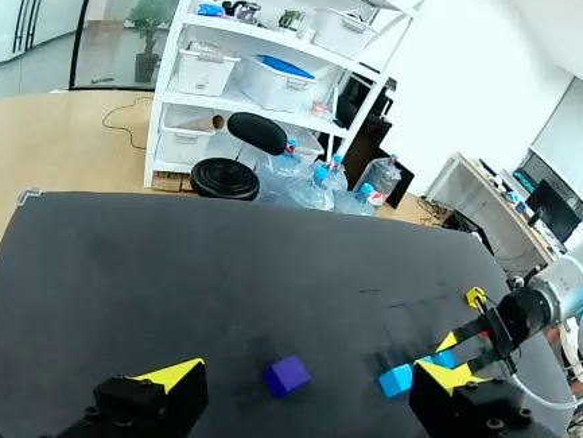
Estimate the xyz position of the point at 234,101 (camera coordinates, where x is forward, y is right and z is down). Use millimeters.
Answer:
(1352, -291, -607)

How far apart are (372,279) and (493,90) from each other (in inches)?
115.76

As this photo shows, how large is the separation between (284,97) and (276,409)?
4.650 ft

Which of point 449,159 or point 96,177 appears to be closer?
point 96,177

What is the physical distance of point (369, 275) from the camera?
1.451 ft

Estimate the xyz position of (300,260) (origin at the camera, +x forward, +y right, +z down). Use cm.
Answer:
(40.8, 1.4, 6.0)

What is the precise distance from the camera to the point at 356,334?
1.115 ft

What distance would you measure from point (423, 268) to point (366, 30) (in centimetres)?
130.6

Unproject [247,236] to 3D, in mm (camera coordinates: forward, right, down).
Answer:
(406, -64, 25)

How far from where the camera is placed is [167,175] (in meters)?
1.609

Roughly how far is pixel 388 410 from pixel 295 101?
1471 millimetres

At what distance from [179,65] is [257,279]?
48.81 inches

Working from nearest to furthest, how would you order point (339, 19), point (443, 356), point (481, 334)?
point (443, 356)
point (481, 334)
point (339, 19)

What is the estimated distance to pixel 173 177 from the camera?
1.620 meters

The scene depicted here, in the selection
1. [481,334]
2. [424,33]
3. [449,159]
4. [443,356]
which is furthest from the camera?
[449,159]

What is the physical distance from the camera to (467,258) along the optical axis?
2.174 ft

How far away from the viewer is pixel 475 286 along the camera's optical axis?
0.568 m

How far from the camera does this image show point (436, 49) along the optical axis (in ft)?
6.199

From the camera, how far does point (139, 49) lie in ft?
7.832

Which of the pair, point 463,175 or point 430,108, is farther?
point 463,175

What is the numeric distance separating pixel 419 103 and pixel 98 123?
2.750 metres

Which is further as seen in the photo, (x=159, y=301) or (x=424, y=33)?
(x=424, y=33)

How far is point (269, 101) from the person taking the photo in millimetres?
1384
